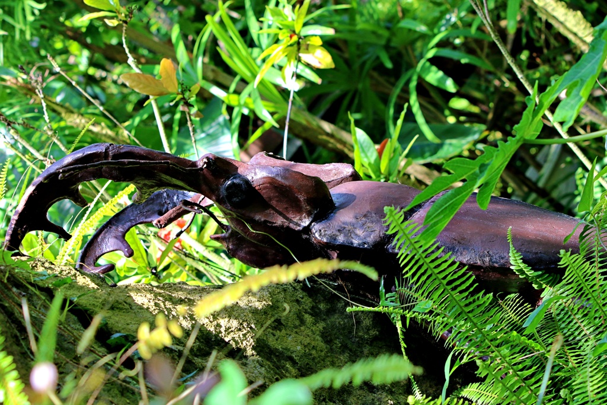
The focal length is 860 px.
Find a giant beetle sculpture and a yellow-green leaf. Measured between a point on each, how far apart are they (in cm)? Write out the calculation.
Giant beetle sculpture: at (285, 211), depth ≈ 180.7 cm
Yellow-green leaf: at (144, 83), depth ≈ 207.6 cm
Difference across the image ≈ 45.9 cm
Depth difference = 207.6 - 180.7 = 26.9 cm
Total distance = √(difference across the image² + depth difference²) = √(45.9² + 26.9²) = 53.2 cm
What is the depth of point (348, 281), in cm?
186.7
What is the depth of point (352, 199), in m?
1.84
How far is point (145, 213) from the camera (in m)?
1.96
